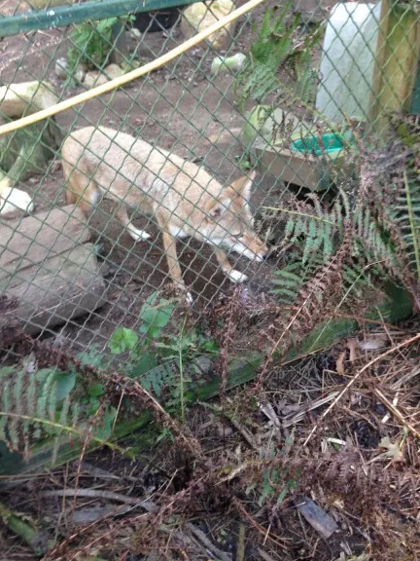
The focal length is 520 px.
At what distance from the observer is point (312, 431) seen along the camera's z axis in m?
2.44

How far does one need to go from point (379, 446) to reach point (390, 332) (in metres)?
0.77

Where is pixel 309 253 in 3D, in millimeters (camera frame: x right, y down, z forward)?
(573, -154, 2989)

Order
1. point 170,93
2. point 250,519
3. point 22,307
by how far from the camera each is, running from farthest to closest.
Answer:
point 170,93, point 22,307, point 250,519

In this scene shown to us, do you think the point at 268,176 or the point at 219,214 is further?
the point at 268,176

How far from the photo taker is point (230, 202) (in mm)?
3942

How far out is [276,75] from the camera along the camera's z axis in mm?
2724

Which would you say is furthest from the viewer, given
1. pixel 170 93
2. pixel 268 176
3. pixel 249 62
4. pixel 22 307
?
pixel 170 93

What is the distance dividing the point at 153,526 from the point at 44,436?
2.71ft

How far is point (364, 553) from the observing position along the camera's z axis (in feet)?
7.49

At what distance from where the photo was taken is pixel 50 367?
2383 millimetres

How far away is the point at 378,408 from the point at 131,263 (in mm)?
2464

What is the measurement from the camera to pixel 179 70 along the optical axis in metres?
8.02

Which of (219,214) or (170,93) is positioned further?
(170,93)

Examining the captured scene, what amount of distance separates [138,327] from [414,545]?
1.89 meters

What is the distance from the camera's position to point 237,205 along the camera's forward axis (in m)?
3.96

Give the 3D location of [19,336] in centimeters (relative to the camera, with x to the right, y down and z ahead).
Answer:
(-87, 26, 238)

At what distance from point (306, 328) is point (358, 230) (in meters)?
0.65

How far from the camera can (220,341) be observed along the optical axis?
2.66 m

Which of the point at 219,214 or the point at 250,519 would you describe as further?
the point at 219,214

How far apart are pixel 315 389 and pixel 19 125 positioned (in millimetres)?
2130

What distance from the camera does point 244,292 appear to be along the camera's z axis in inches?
110

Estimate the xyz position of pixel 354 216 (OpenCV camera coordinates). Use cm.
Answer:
(79, -35, 284)
